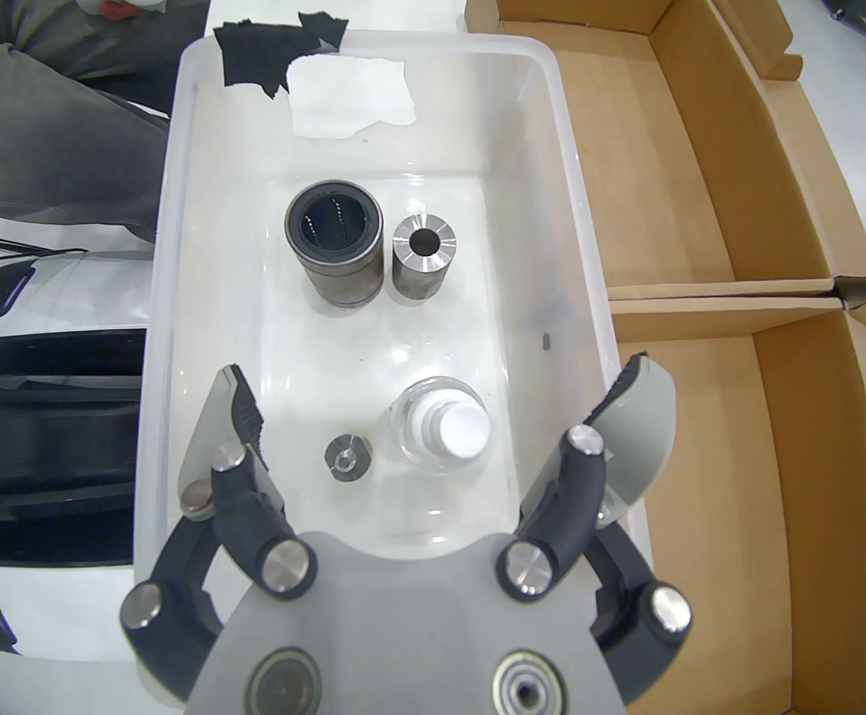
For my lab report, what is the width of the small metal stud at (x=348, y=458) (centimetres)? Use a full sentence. The true width of the small metal stud at (x=348, y=458) is 2.3 cm.
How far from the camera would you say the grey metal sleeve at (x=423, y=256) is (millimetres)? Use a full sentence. The z-distance from the camera to the grey metal sleeve at (x=423, y=256) is 191 mm.
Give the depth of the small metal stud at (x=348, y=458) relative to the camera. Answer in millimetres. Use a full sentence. Looking through the camera, the small metal stud at (x=348, y=458) is about 167 mm away.
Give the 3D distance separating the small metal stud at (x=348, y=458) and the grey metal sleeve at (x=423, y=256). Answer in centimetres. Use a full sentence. The distance of the small metal stud at (x=348, y=458) from the grey metal sleeve at (x=423, y=256) is about 11.9 cm.
